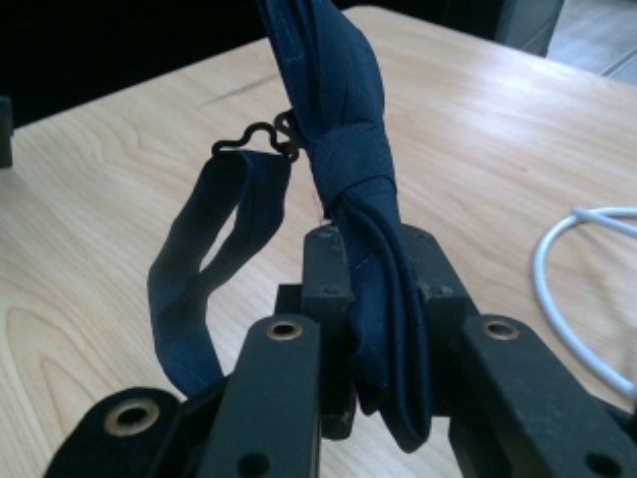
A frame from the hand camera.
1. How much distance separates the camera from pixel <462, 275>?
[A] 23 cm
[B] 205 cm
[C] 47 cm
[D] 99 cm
[A]
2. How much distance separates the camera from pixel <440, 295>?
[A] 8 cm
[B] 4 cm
[A]
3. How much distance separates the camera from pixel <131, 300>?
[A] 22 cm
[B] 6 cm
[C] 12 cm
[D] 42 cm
[A]
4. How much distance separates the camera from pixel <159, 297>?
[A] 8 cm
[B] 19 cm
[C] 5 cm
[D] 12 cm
[D]
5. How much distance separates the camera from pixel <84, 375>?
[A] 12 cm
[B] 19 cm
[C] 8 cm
[B]
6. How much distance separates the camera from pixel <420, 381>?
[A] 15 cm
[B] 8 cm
[B]
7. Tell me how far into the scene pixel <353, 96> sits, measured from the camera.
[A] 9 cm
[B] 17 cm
[A]
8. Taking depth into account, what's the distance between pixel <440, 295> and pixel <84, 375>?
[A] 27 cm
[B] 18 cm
[B]
